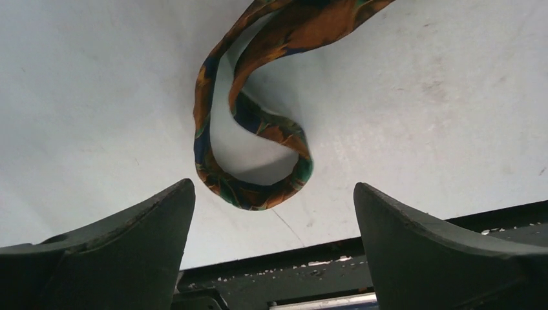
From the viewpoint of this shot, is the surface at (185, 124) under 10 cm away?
No.
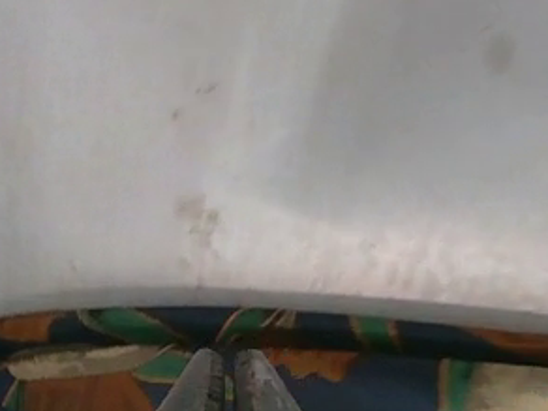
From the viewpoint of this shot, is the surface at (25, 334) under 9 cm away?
No.
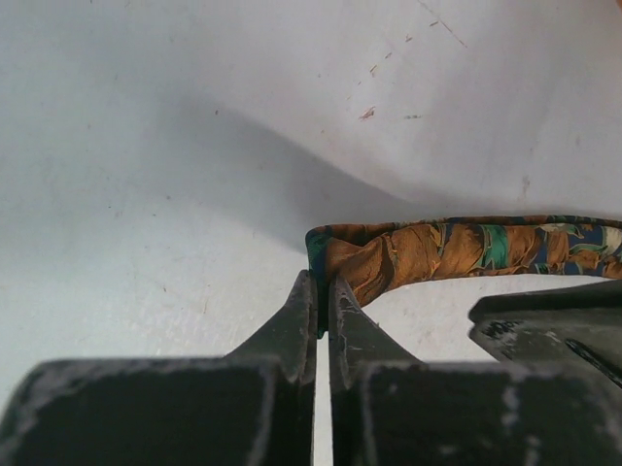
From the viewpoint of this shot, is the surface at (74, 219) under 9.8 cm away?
No.
